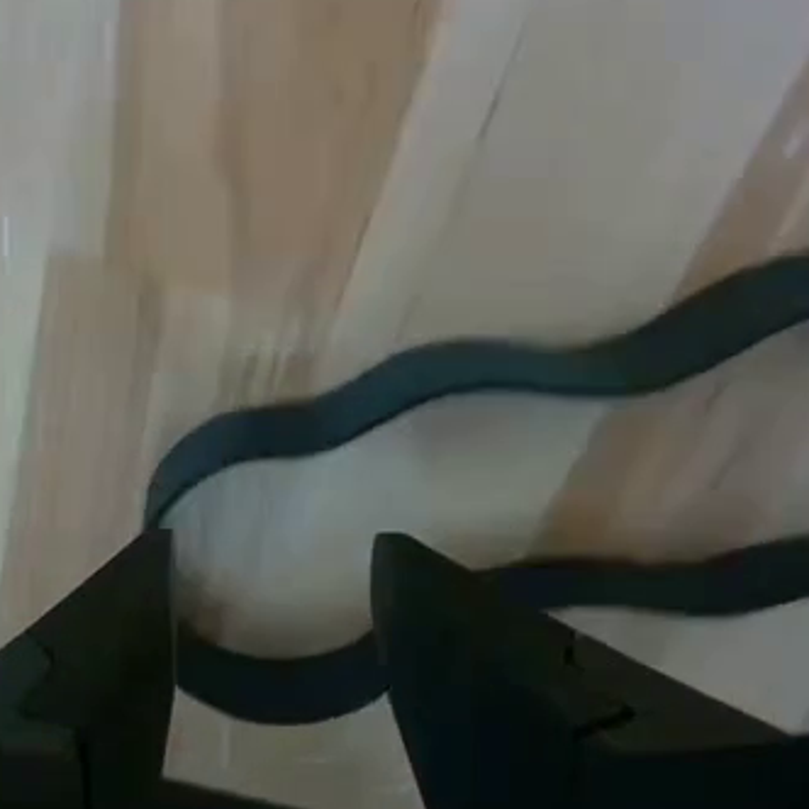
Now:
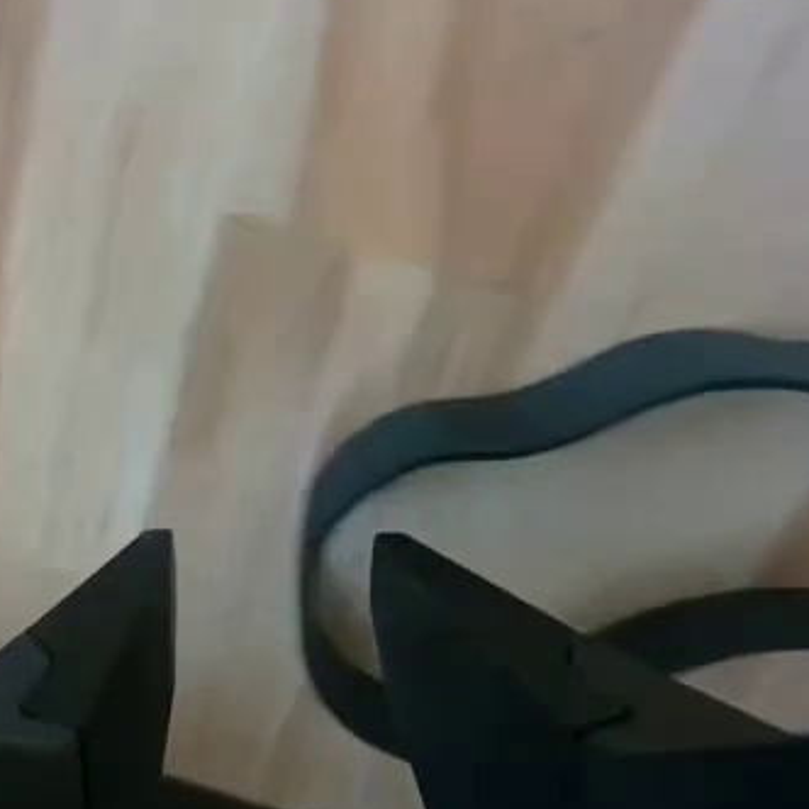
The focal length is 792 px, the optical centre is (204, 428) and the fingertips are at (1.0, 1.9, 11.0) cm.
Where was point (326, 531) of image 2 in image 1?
[164, 524]
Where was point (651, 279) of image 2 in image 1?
[417, 297]
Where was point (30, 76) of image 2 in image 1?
out of view
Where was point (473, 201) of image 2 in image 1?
[259, 237]
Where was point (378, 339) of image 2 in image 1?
[192, 358]
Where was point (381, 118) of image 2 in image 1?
[174, 168]
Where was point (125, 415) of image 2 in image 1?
out of view
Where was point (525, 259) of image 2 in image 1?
[308, 284]
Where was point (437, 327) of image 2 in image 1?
[240, 347]
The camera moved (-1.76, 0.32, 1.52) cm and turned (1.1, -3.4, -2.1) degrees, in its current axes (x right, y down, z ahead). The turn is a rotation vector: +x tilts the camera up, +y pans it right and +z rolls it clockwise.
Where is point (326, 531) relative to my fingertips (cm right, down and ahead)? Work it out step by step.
In image 1: (164, 524)
Lens distortion: small
Without the rotation = (164, 524) rotated by (-1.1, 3.4, 2.1) degrees = (207, 539)
Disparity in x = 207 - 326 = -119 px
Pixels from centre = 207 - 204 = 3 px
Depth = (focal length * move right - pixels from centre * move ahead) / disparity = (792 * (-1.76) - 3 * 1.52) / (-119) = (-1393.92 - 4.56) / (-119) = -1398.48 / (-119) = 11.8 cm
Right of the camera = (x - centre x) * depth / focal length = (326 - 204) * 11.8 / 792 = 1.8 cm
Down from the camera = (y - centre y) * depth / focal length = (531 - 428) * 11.8 / 792 = 1.5 cm
From the fingertips = (right, down, depth) - fingertips = (1.8, 1.5, 11.8) - (1.0, 1.9, 11.0) = (0.8, -0.4, 0.8) cm
Between the fingers? maybe
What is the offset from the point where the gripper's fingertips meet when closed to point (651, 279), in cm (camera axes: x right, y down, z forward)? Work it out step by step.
In image 1: (417, 297)
Lens distortion: small
Without the rotation = (417, 297) rotated by (-1.1, 3.4, 2.1) degrees = (472, 319)
Disparity in x = 472 - 651 = -179 px
Pixels from centre = 472 - 204 = 268 px
Depth = (focal length * move right - pixels from centre * move ahead) / disparity = (792 * (-1.76) - 268 * 1.52) / (-179) = (-1393.92 - 407.36) / (-179) = -1801.28 / (-179) = 10.1 cm
Right of the camera = (x - centre x) * depth / focal length = (651 - 204) * 10.1 / 792 = 5.7 cm
Down from the camera = (y - centre y) * depth / focal length = (279 - 428) * 10.1 / 792 = -1.9 cm
From the fingertips = (right, down, depth) - fingertips = (5.7, -1.9, 10.1) - (1.0, 1.9, 11.0) = (4.7, -3.8, -0.9) cm
Between the fingers? no
